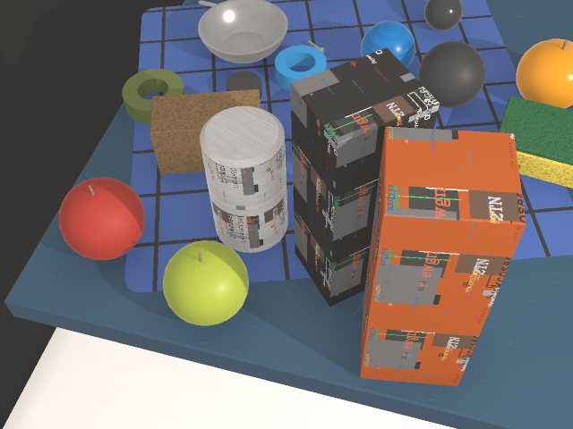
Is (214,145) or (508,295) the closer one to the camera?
(214,145)

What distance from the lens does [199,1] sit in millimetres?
835

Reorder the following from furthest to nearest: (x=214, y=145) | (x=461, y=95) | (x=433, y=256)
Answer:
(x=461, y=95)
(x=214, y=145)
(x=433, y=256)

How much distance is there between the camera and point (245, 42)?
30.84 inches

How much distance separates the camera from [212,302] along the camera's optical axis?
52.7 cm

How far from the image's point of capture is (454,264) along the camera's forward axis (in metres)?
0.402

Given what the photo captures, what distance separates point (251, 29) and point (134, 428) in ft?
2.438

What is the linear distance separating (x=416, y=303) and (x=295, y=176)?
0.142m

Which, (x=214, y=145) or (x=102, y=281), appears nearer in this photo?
(x=214, y=145)

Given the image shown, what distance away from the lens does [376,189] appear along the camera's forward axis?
0.477 metres

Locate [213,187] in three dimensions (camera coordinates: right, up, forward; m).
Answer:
(-0.059, 0.022, 0.554)

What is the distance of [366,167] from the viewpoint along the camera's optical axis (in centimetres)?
45.2

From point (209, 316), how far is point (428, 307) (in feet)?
0.581

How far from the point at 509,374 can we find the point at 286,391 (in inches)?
29.08

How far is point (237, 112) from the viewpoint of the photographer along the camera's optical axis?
21.58 inches

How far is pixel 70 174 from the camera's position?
125.3cm

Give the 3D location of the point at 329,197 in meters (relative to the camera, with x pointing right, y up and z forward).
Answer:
(0.030, 0.011, 0.470)

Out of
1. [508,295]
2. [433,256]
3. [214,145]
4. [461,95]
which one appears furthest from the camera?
[461,95]

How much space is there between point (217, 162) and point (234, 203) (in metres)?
0.046

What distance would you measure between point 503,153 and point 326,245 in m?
0.166

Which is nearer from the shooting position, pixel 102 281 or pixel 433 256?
pixel 433 256

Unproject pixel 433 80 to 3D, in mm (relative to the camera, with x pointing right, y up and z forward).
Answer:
(144, 131, 677)

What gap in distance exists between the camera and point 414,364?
0.510 meters
